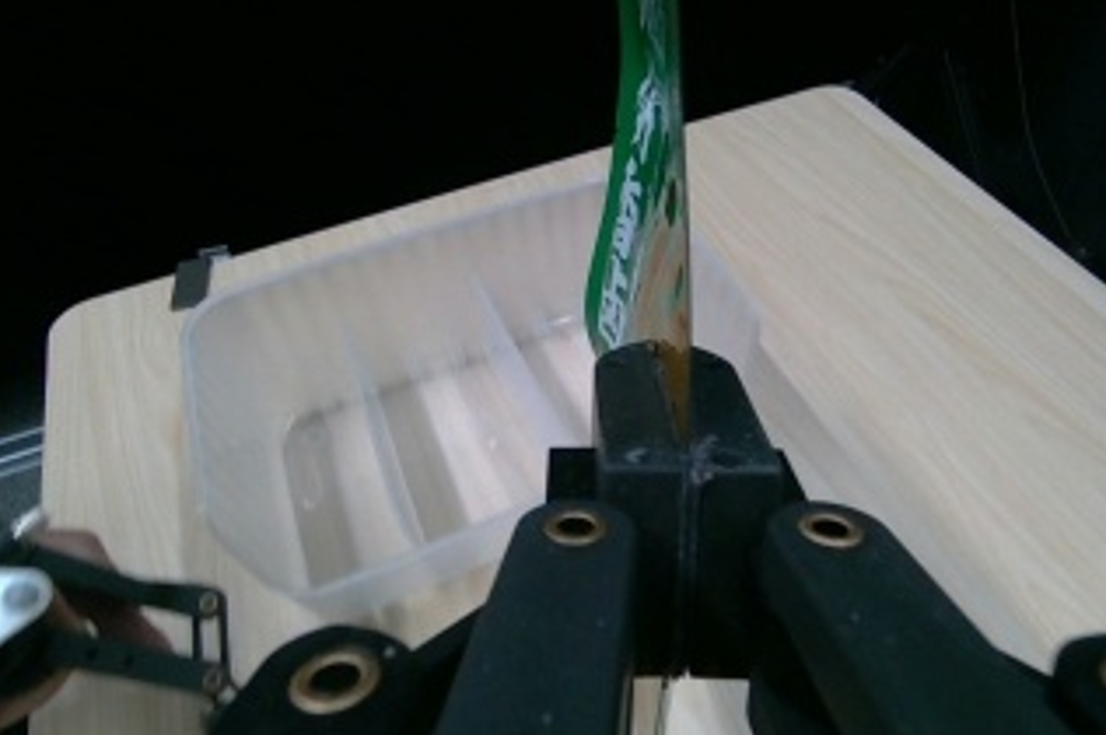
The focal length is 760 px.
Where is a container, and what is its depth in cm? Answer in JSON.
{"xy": [386, 369], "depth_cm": 41.9}
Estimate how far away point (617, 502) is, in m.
0.08
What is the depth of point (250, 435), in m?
0.38
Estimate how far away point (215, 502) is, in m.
0.29
